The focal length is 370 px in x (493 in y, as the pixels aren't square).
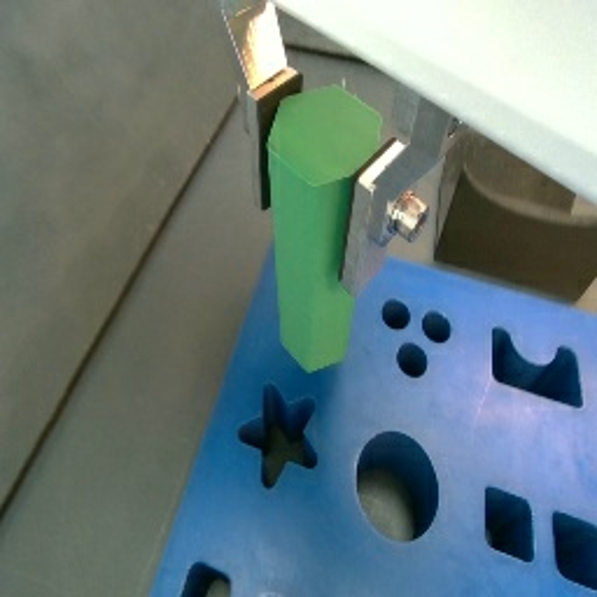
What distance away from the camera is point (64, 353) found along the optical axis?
27.3 cm

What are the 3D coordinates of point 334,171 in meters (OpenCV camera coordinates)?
(0.014, -0.032, 0.119)

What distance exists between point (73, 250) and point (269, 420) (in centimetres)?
18.5

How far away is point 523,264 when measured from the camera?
301 millimetres

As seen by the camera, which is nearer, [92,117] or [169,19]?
[92,117]

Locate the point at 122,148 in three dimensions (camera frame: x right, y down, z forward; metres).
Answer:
(-0.152, -0.103, 0.325)

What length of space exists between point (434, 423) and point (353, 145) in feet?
0.46

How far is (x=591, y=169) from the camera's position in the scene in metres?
0.06

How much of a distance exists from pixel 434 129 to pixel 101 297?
0.915 ft

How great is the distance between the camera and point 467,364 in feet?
0.74

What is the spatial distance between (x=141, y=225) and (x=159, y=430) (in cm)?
14.8

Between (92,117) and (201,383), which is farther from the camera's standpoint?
(92,117)

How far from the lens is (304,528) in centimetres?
18.6

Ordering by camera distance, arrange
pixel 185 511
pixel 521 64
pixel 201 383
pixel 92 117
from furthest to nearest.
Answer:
pixel 92 117
pixel 201 383
pixel 185 511
pixel 521 64

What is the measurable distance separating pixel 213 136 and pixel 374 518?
13.43 inches

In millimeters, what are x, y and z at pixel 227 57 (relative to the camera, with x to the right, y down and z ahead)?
(-79, -224, 445)

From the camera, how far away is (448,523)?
18.5 centimetres

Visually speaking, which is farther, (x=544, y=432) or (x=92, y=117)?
(x=92, y=117)

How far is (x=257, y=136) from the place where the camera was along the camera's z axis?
136mm

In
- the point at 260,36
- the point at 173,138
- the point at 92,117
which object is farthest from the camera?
the point at 173,138

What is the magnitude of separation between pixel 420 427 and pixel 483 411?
0.04 meters

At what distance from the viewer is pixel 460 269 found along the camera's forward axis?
325 millimetres

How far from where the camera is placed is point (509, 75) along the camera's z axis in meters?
0.07
